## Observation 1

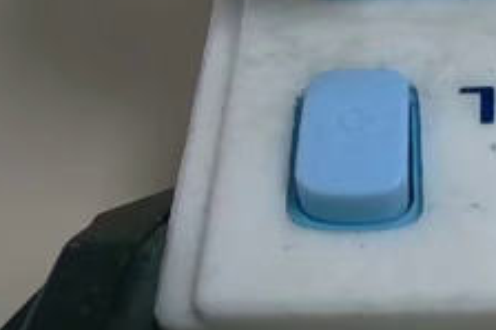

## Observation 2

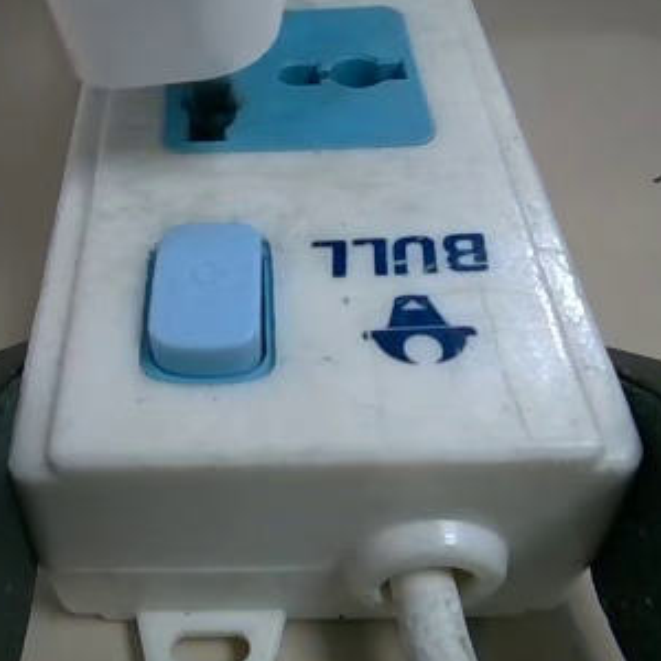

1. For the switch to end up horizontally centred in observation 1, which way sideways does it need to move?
Left
